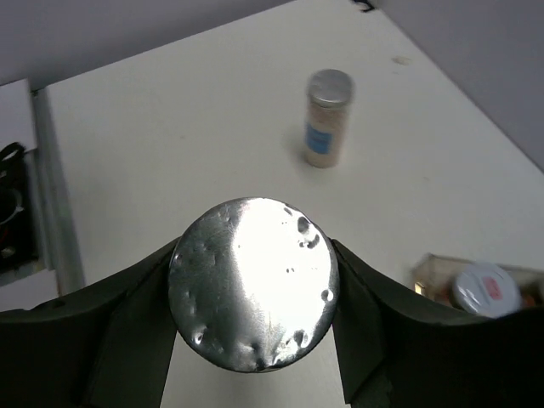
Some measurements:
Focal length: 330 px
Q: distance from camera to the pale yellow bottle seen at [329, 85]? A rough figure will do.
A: roughly 42 centimeters
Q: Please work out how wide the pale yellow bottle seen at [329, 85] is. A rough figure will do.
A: roughly 6 centimeters
